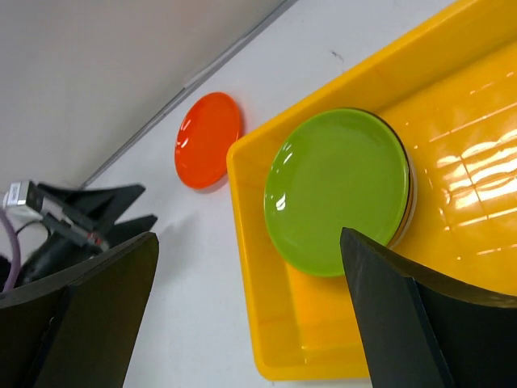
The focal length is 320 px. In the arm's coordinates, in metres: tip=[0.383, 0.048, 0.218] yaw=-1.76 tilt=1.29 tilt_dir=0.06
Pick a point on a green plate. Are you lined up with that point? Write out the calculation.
Green plate: pixel (338, 175)
Where the gripper would land, going straight down: (396, 266)
Offset right in the image ≈ -0.022 m
Offset up in the image ≈ 0.077 m
Image right, in the arm's axes = (cos(yaw), sin(yaw)) = (cos(-1.76), sin(-1.76)) = (-0.188, -0.982)
Image up, in the arm's axes = (-sin(yaw), cos(yaw)) = (0.982, -0.188)
Move = offset right × image right + offset up × image up = -0.022 × (-0.188, -0.982) + 0.077 × (0.982, -0.188) = (0.080, 0.007) m
New position = tip + move = (0.383, 0.048) + (0.080, 0.007) = (0.463, 0.055) m
Length of the move = √(0.080² + 0.007²) = 0.080 m
Lined up (within 0.02 m)? 0.080 ≥ 0.02, so no
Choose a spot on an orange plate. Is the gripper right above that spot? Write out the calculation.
Orange plate: pixel (211, 127)
Where the gripper would land, going straight down: (396, 266)
Offset right in the image ≈ -0.240 m
Offset up in the image ≈ 0.227 m
Image right, in the arm's axes = (cos(yaw), sin(yaw)) = (cos(-1.76), sin(-1.76)) = (-0.188, -0.982)
Image up, in the arm's axes = (-sin(yaw), cos(yaw)) = (0.982, -0.188)
Move = offset right × image right + offset up × image up = -0.240 × (-0.188, -0.982) + 0.227 × (0.982, -0.188) = (0.268, 0.193) m
New position = tip + move = (0.383, 0.048) + (0.268, 0.193) = (0.651, 0.241) m
Length of the move = √(0.268² + 0.193²) = 0.330 m
Lined up (within 0.02 m)? 0.330 ≥ 0.02, so no
